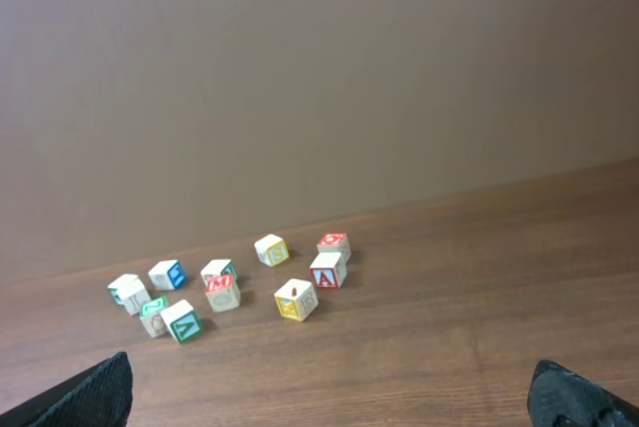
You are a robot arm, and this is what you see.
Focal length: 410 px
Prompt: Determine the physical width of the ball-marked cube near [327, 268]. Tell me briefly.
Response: Around 0.039 metres, I'd say.

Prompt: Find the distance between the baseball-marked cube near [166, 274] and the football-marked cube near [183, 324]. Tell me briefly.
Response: ~0.128 metres

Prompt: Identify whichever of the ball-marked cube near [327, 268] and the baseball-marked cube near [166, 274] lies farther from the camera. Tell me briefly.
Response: The farther one is the baseball-marked cube.

